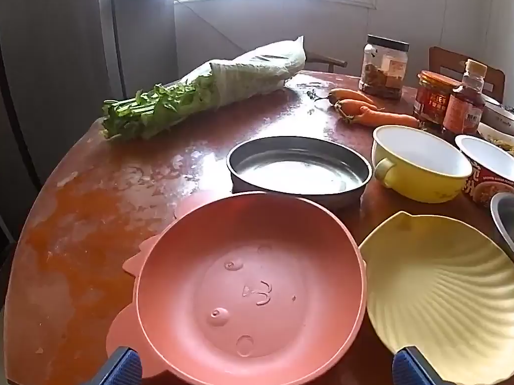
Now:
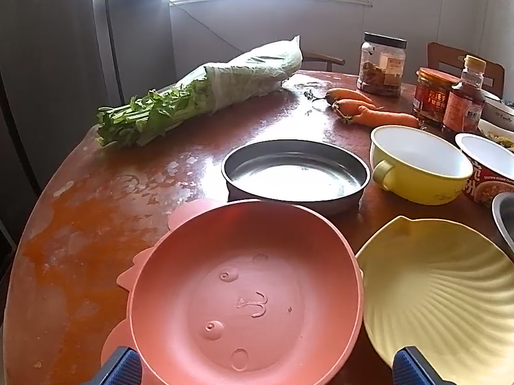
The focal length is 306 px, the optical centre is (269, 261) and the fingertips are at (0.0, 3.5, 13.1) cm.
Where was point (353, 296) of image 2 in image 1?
[357, 286]
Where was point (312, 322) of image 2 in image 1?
[316, 310]
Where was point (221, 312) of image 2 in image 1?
[226, 300]
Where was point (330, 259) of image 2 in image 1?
[334, 250]
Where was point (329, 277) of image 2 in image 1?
[332, 267]
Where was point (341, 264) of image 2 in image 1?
[344, 256]
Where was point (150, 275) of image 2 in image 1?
[156, 262]
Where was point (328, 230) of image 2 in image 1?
[332, 222]
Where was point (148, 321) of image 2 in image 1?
[154, 306]
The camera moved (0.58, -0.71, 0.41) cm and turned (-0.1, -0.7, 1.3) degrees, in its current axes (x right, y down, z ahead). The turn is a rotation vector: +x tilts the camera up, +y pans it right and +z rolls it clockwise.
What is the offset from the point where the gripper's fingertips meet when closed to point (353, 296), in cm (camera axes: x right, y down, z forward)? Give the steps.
Same point in image 1: (357, 286)
Lens distortion: small
Corrected for the turn = (357, 286) rotated by (0.1, 0.7, -1.3) degrees = (362, 283)
Shift in y = 283 - 296 = -13 px
Pixels from centre = 283 - 261 = 22 px
Depth = (focal length * move down - pixels from centre * move ahead) / shift = (306 * (-0.71) - 22 * 0.41) / (-13) = (-217.26 - 9.02) / (-13) = -226.28 / (-13) = 17.4 cm
Right of the camera ~ 4.9 cm
Down from the camera ~ 2.1 cm
Offset = (right, down, depth) - fingertips = (4.9, 2.1, 17.4) - (0.0, 3.5, 13.1) = (4.9, -1.4, 4.3) cm
Between the fingers? no
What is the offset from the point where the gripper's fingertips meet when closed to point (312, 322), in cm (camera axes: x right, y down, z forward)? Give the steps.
Same point in image 1: (316, 310)
Lens distortion: small
Corrected for the turn = (316, 310) rotated by (0.1, 0.7, -1.3) degrees = (321, 308)
Shift in y = 308 - 322 = -14 px
Pixels from centre = 308 - 261 = 47 px
Depth = (focal length * move down - pixels from centre * move ahead) / shift = (306 * (-0.71) - 47 * 0.41) / (-14) = (-217.26 - 19.27) / (-14) = -236.53 / (-14) = 16.9 cm
Right of the camera = (x - centre x) * depth / focal length = (312 - 269) * 16.9 / 306 = 2.4 cm
Down from the camera = (y - centre y) * depth / focal length = (322 - 261) * 16.9 / 306 = 3.4 cm
Offset = (right, down, depth) - fingertips = (2.4, 3.4, 16.9) - (0.0, 3.5, 13.1) = (2.4, -0.1, 3.8) cm
Between the fingers? no
